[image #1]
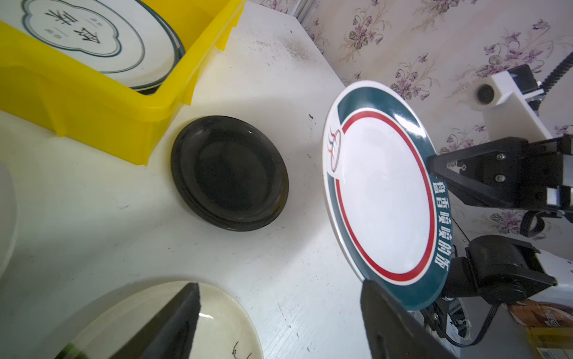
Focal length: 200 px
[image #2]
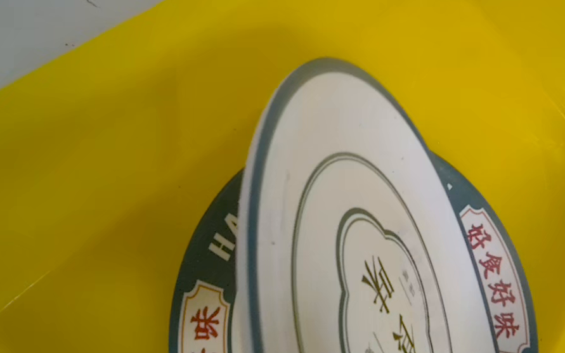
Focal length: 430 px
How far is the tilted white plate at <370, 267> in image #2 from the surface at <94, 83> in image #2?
Somewhere around 3.6 in.
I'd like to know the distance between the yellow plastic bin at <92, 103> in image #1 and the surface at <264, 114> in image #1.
Roughly 9.6 in in a straight line.
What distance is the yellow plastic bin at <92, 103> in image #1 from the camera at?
Maybe 5.5 in.
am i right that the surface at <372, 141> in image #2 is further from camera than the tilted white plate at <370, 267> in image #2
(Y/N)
Y.
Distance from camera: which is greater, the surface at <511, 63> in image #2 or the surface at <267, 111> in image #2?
The surface at <511, 63> in image #2 is the farther one.
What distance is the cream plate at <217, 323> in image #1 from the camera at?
Looks like 7.2 in.
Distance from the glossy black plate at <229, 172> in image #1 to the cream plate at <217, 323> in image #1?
Roughly 5.9 in in a straight line.
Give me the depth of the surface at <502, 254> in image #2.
Estimated at 8.4 in.
